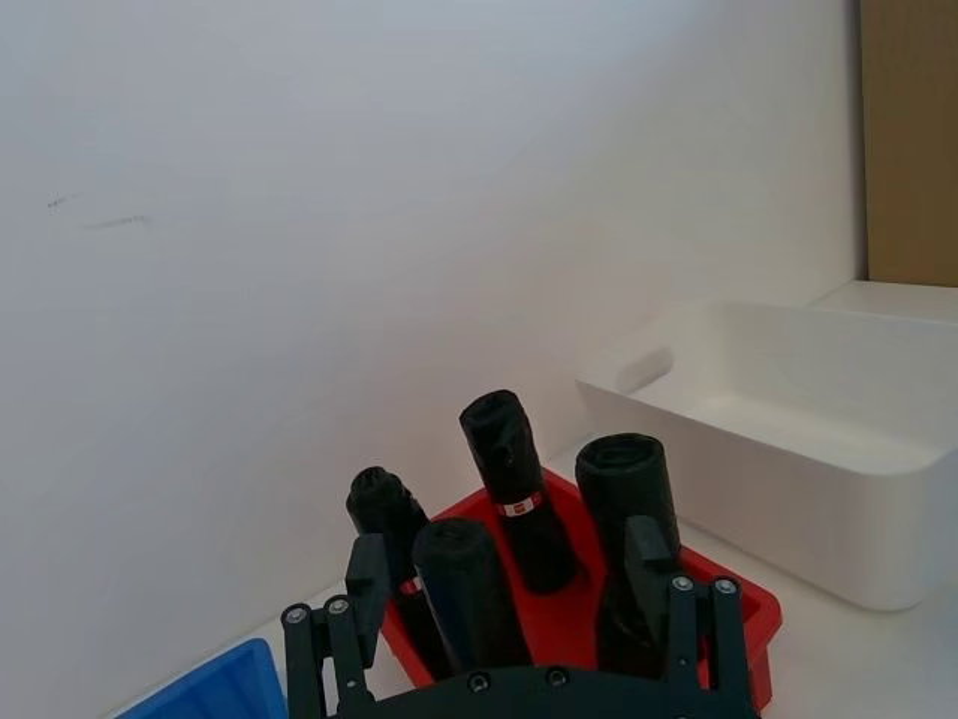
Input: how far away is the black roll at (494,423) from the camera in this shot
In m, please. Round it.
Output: about 0.39 m
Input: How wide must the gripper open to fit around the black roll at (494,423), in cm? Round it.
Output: about 4 cm
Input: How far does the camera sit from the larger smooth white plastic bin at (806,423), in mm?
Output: about 550 mm
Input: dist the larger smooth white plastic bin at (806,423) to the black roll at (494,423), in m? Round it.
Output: about 0.34 m
